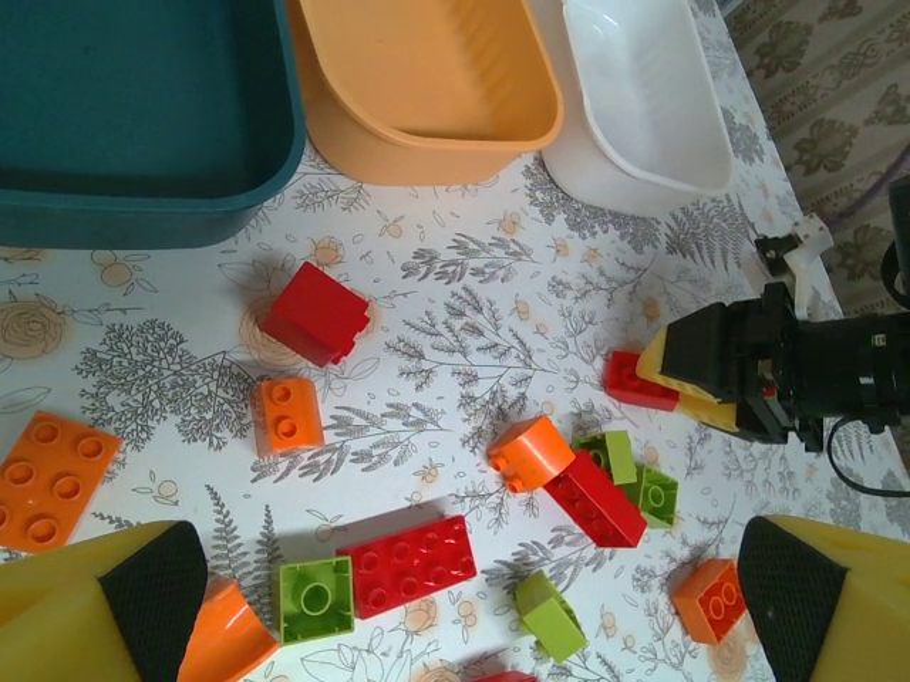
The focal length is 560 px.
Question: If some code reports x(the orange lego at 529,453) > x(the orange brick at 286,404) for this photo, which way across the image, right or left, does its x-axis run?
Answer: right

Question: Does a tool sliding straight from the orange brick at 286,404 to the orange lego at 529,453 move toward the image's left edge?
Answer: no

